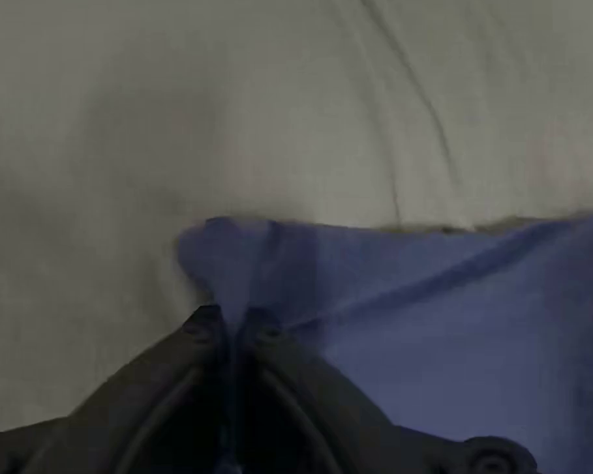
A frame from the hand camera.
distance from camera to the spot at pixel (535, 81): 8.4 in
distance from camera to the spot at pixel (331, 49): 6.0 in
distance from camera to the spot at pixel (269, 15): 5.7 in
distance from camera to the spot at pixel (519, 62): 8.3 in
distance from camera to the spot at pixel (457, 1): 8.1 in
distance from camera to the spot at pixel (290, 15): 5.8 in
